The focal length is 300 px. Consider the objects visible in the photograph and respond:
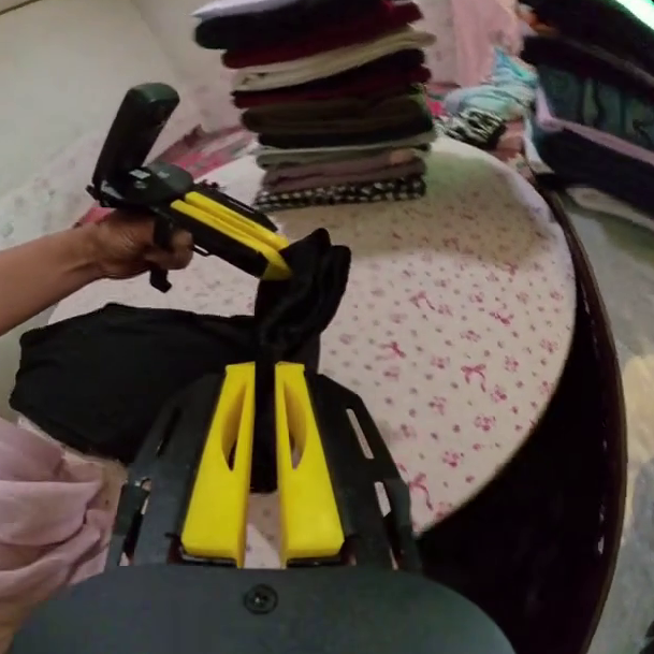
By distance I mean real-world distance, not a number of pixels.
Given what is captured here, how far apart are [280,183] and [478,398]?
700 mm

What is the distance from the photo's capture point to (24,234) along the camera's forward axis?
5.356 feet

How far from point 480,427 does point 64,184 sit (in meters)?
3.306

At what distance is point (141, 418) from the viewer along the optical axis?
0.454m

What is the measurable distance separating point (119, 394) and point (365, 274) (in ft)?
1.774

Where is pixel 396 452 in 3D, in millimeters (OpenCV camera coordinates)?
(86, 140, 333)

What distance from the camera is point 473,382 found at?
1.277 ft

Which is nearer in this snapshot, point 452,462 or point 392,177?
point 452,462

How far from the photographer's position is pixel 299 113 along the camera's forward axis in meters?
0.609

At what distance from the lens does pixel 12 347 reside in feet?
5.070

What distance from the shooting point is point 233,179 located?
1145mm

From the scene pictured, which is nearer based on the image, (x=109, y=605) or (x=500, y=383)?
(x=109, y=605)

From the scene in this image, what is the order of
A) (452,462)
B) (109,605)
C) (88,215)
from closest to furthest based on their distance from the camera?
(109,605) → (452,462) → (88,215)

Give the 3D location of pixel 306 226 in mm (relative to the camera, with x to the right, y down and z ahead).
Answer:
(-43, -250, 743)

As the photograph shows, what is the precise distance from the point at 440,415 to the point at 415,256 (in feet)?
1.047

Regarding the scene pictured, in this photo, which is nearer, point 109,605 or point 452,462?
point 109,605

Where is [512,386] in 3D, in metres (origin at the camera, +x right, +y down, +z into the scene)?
(0.253, 0.069, 0.373)

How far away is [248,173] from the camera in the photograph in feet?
3.756

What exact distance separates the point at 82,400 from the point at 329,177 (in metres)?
0.804

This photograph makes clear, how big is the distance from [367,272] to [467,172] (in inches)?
19.51

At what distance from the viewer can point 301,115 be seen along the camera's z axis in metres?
0.613

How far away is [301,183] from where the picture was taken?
76.9 cm

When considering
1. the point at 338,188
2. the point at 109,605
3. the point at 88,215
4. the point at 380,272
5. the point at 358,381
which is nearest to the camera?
the point at 109,605
